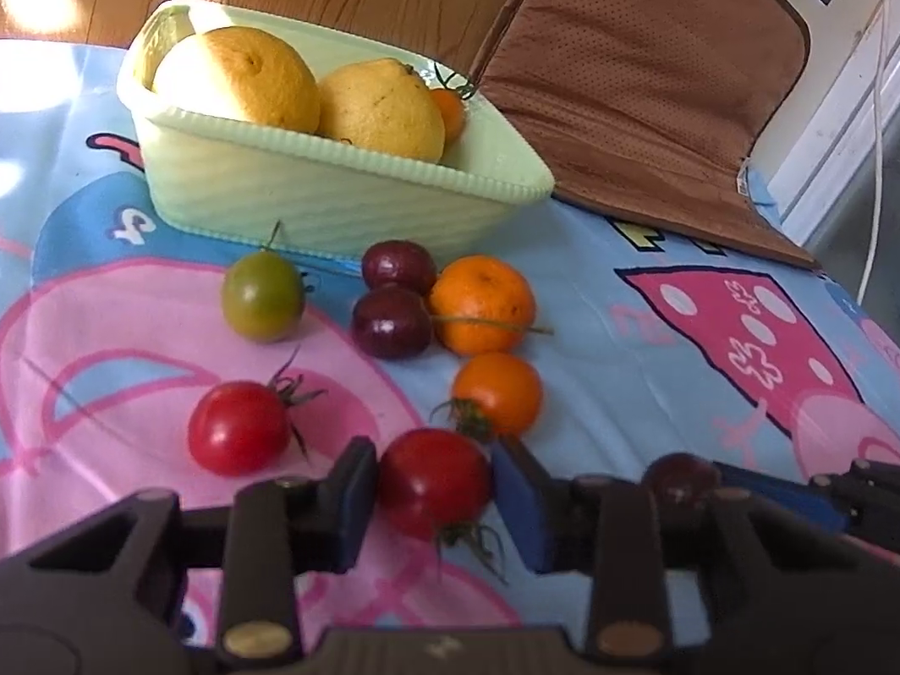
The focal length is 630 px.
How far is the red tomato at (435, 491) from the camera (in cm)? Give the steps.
True size ≈ 2.5 cm
Opposite edges: (411, 430), (450, 527)
Size in the image = sqrt((450 - 411)^2 + (527 - 430)^2) = 105 px
Distance from the camera = focal length * true size / size in the image = 630 * 2.5 / 105 = 15.0 cm
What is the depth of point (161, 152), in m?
0.19
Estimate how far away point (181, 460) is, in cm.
15.0
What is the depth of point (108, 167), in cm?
22.7
